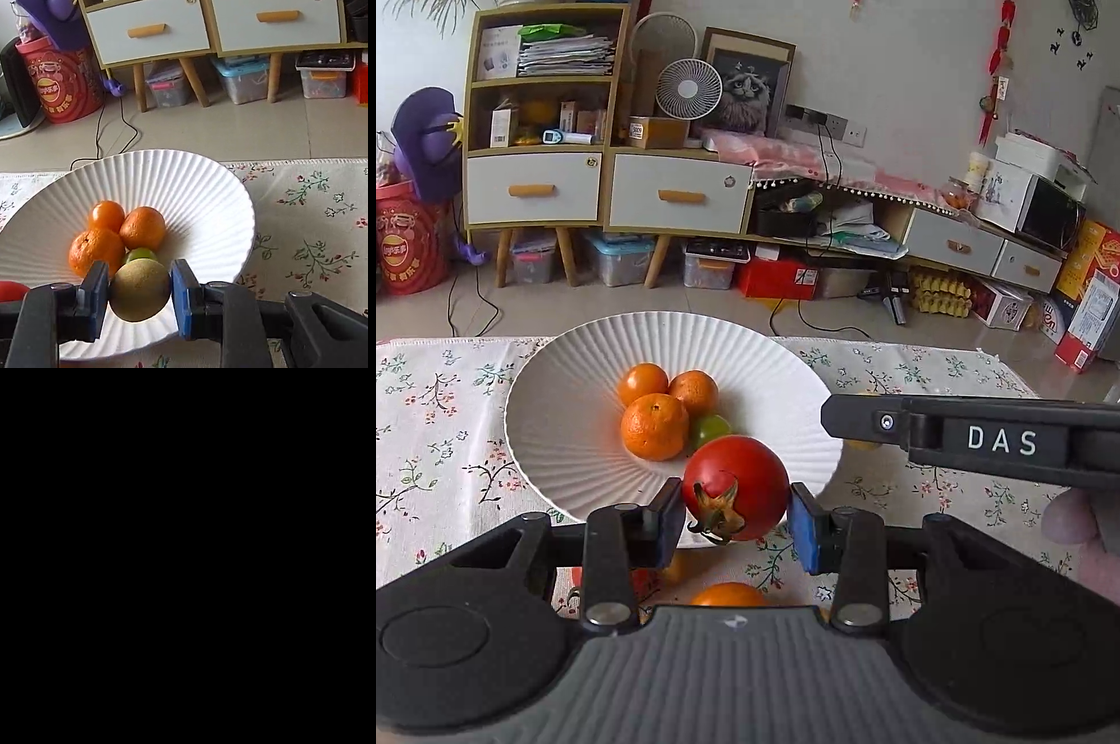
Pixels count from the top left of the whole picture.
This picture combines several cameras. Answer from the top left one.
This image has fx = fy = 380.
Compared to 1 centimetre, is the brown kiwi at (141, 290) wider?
yes
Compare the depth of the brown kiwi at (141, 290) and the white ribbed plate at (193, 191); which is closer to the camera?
the brown kiwi
